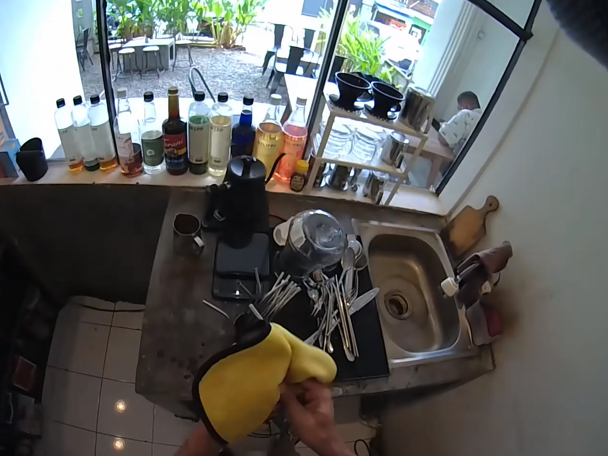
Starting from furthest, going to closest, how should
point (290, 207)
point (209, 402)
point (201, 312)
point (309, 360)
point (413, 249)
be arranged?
point (413, 249)
point (290, 207)
point (201, 312)
point (309, 360)
point (209, 402)

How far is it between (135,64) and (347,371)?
4.349m

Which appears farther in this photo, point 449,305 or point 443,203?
point 443,203

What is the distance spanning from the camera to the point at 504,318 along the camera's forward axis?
72.9 centimetres

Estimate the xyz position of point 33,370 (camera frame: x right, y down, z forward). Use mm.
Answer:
(-1264, 666, 827)

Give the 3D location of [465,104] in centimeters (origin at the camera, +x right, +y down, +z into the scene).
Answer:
(116.8, -87.5, 173.1)

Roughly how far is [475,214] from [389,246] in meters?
0.341

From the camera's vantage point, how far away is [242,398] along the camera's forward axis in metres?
0.293

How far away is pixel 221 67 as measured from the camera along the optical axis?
3.682 meters

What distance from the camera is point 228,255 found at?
0.812 metres

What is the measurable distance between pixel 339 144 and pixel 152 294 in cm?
66.7

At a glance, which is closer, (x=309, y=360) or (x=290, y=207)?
(x=309, y=360)

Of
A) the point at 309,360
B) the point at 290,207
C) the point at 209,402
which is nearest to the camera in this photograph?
the point at 209,402

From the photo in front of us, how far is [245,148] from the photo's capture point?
2.841 feet

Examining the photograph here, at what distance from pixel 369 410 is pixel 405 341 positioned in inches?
27.44

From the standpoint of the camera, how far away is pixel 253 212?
801mm

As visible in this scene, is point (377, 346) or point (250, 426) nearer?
point (250, 426)

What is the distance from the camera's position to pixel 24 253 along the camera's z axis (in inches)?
33.65

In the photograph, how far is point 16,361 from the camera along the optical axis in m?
0.739

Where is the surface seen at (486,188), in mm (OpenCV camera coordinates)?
(636, -146, 877)

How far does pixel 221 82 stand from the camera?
343.4cm

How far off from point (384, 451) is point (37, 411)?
1.741m

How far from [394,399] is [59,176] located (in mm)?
1688
